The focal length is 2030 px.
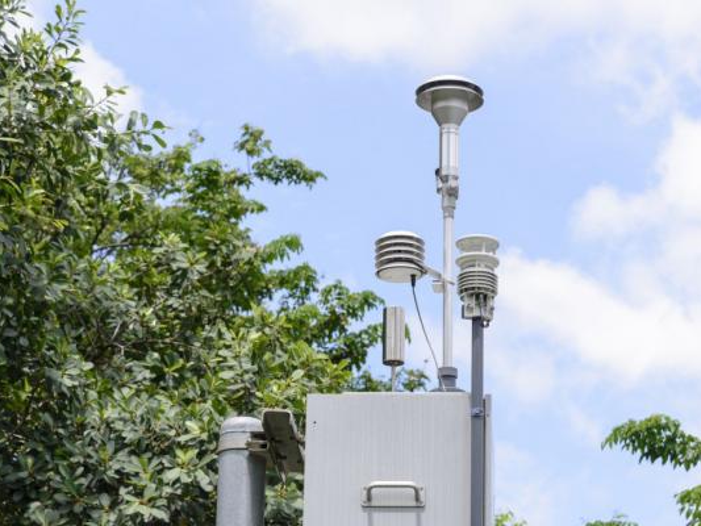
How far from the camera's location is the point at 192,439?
17527mm

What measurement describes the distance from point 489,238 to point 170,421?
6.91 metres

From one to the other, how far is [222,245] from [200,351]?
2654mm

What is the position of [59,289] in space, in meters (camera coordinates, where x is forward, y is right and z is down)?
(17.32, -2.49, 0.23)

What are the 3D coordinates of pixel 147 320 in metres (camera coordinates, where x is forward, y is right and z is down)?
(20.88, -2.09, 0.59)

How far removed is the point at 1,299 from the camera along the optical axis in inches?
659

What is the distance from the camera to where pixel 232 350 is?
19552 millimetres

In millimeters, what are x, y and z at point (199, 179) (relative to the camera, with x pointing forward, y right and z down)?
(32915, -2459, -1358)

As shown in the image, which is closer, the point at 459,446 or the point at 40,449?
the point at 459,446

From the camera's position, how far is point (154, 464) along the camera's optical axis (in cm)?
1719

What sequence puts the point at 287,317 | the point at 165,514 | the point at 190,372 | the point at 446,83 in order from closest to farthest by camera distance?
the point at 446,83
the point at 165,514
the point at 190,372
the point at 287,317

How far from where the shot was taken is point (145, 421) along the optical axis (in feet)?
58.7

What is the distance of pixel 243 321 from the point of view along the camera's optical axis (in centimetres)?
2166

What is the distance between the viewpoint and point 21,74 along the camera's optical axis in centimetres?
1788

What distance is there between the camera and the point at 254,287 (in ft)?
80.2

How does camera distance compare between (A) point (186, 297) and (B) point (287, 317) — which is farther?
(B) point (287, 317)

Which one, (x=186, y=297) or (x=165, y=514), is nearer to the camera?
(x=165, y=514)

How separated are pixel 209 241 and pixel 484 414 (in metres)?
13.9

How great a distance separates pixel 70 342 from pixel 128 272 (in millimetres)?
3008

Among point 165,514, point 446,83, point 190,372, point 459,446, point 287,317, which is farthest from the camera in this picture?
point 287,317

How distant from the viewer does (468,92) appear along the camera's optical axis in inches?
555

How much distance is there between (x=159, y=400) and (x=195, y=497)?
4.71ft

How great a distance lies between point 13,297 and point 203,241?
29.5ft
